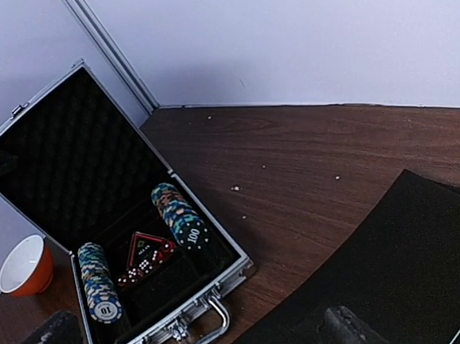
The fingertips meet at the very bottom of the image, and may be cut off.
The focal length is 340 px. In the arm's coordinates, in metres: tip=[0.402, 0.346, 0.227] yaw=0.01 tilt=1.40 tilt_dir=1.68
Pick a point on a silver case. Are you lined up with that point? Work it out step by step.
Silver case: pixel (173, 326)
Spot straight below the gripper: below the image
Offset right in the image ~ -0.136 m
Offset up in the image ~ 0.114 m
Image right, in the arm's axes = (cos(yaw), sin(yaw)) = (cos(0.01), sin(0.01)) = (1.000, 0.010)
Image up, in the arm's axes = (-sin(yaw), cos(yaw)) = (-0.010, 1.000)
Move = offset right * image right + offset up * image up = -0.136 * (1.000, 0.010) + 0.114 * (-0.010, 1.000) = (-0.137, 0.113) m
Target = tip + move = (0.402, 0.346) + (-0.137, 0.113) = (0.265, 0.459) m
Length of the move = sqrt((-0.137)**2 + 0.113**2) = 0.178 m
Lined up (within 0.02 m)? 0.178 >= 0.02, so no
